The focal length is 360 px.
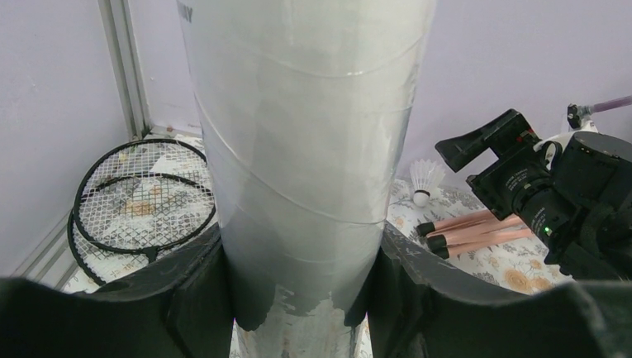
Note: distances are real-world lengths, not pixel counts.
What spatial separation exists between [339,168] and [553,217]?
14.52 inches

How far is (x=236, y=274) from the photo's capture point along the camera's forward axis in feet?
0.332

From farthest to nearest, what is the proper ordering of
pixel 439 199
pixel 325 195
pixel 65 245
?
pixel 439 199
pixel 65 245
pixel 325 195

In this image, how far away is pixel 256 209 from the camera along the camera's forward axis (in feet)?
0.264

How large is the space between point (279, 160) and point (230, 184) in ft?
0.052

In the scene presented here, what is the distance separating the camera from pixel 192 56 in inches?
2.72

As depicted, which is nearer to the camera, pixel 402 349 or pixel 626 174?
pixel 402 349

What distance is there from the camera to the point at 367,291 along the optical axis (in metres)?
0.108

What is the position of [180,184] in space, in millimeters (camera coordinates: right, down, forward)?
(-217, 9, 564)

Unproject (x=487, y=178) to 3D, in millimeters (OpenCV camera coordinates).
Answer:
(211, -1, 437)

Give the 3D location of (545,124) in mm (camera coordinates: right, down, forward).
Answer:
(380, -90, 586)

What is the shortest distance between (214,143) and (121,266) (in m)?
0.451

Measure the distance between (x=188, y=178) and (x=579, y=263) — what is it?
1.721 ft

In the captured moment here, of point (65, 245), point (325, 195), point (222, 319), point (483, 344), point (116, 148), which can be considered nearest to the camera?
point (483, 344)

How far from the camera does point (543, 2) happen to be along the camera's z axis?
0.469 meters

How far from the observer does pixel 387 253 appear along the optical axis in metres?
0.095

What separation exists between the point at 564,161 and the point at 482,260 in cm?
25.8

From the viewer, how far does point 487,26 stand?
0.497 meters

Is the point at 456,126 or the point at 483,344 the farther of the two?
the point at 456,126

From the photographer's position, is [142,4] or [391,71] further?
[142,4]

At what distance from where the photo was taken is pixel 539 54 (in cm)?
51.3

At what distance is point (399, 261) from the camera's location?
0.292 feet

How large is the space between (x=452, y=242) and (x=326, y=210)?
494 mm
